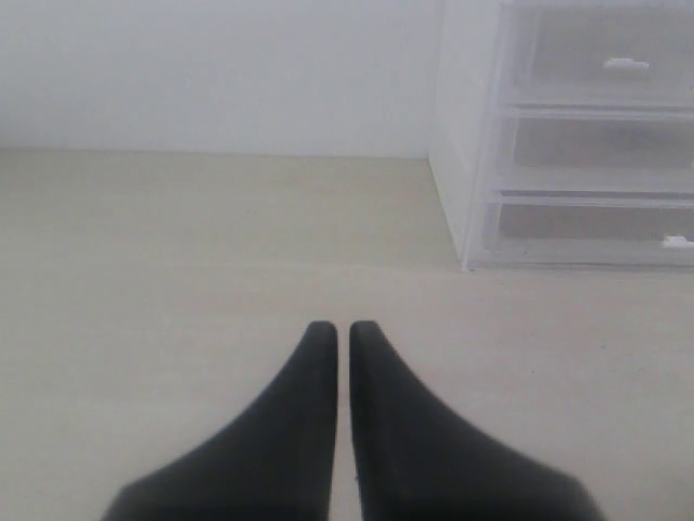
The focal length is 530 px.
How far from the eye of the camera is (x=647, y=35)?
1.234ft

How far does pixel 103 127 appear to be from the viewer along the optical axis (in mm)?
679

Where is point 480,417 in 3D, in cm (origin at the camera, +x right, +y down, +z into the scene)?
(8.6, 11.4, 33.9)

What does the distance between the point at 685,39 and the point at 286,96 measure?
41.3cm

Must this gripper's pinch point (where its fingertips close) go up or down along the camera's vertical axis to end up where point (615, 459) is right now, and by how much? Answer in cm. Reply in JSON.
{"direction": "down", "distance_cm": 9.8}

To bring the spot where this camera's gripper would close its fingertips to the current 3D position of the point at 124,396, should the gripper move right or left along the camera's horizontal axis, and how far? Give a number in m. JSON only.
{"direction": "left", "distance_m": 0.146}

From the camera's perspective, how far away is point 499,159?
16.99 inches

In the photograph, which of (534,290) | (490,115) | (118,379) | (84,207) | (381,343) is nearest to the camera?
(381,343)

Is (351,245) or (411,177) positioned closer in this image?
(351,245)

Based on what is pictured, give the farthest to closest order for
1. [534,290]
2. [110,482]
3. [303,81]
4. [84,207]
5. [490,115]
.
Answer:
[303,81] → [84,207] → [534,290] → [490,115] → [110,482]

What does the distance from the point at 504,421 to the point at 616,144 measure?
0.773 feet

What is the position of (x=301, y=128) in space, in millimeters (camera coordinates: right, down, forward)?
(-54, -135, 670)

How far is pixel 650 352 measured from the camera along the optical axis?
39.2 cm

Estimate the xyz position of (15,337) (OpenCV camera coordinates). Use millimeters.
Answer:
(-243, 74, 399)

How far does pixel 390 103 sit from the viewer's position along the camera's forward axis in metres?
0.649

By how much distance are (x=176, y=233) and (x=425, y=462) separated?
0.500m

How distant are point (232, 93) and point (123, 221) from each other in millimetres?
209

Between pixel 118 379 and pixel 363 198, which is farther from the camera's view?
pixel 363 198

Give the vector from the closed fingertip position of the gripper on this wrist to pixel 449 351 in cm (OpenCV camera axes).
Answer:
(7.5, 5.2, 27.0)

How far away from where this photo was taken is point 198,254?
49.6 cm

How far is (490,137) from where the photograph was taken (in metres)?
0.420

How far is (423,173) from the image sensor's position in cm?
65.5

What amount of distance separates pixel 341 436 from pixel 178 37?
611 millimetres

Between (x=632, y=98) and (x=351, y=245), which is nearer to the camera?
(x=632, y=98)

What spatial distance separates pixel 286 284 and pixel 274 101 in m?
0.287

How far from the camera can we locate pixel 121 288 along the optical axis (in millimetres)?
451

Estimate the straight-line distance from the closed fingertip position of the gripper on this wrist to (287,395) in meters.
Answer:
0.040
